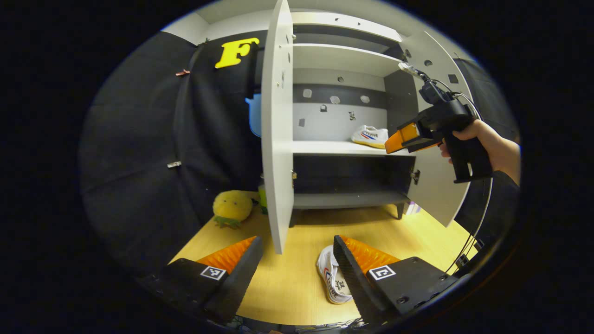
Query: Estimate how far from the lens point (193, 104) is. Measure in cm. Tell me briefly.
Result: 69.3cm from the camera.
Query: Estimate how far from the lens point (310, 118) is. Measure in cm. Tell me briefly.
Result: 67.0cm from the camera.
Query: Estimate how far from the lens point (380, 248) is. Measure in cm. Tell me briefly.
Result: 35.5cm from the camera.
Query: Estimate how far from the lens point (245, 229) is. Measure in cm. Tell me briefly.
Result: 48.2cm from the camera.
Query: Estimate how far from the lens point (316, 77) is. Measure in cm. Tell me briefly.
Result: 60.2cm from the camera.
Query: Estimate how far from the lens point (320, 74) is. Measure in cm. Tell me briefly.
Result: 59.5cm from the camera.
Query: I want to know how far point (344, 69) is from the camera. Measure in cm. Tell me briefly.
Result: Roughly 56.1cm.
